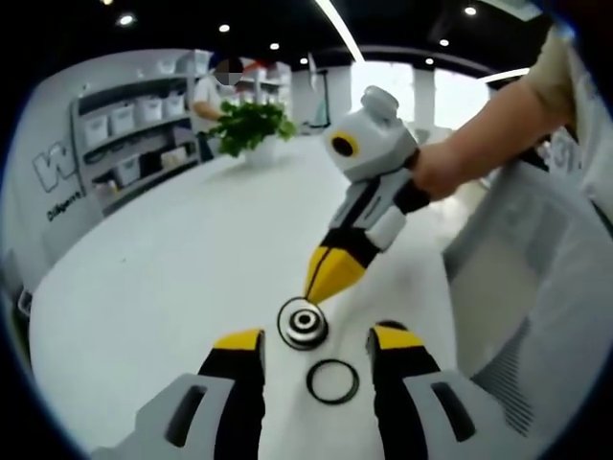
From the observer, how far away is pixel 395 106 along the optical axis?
5.45 inches

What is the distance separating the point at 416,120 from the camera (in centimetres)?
409.6

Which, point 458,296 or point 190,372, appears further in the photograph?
point 458,296

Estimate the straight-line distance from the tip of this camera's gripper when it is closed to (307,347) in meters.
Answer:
0.078

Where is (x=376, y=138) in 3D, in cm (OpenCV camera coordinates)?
(5.2, -7.8, 14.5)

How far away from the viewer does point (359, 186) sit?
20.4 cm

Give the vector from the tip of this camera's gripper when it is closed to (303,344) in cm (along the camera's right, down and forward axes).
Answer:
(-1.3, 4.4, 5.7)

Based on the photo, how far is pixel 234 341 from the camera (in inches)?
3.46

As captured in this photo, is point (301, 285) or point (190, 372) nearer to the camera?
point (190, 372)

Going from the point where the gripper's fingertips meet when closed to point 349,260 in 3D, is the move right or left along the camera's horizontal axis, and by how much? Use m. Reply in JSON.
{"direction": "right", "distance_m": 0.023}

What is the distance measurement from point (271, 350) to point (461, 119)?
6029mm

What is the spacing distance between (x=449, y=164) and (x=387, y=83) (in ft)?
18.046

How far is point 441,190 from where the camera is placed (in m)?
0.179

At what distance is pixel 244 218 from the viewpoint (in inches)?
16.44

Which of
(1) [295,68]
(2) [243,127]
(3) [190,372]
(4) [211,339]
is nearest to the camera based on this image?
(3) [190,372]

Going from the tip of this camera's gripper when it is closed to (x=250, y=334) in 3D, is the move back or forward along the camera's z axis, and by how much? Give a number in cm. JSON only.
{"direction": "back", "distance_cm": 1.9}

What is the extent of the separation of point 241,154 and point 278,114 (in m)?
0.563

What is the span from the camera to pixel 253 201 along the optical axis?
48.7 cm

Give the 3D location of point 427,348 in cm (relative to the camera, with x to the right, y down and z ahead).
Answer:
(11.6, 11.4, 15.8)

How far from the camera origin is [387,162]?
0.519 ft

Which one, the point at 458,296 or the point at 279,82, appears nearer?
the point at 458,296

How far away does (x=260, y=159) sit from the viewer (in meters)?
0.773

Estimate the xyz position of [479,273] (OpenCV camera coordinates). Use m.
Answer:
(0.240, 0.055, 0.217)

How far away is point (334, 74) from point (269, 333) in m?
5.795

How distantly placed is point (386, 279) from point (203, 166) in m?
1.192

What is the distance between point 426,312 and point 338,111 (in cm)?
550.6

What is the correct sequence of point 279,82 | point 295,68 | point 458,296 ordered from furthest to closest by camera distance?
point 295,68 → point 279,82 → point 458,296
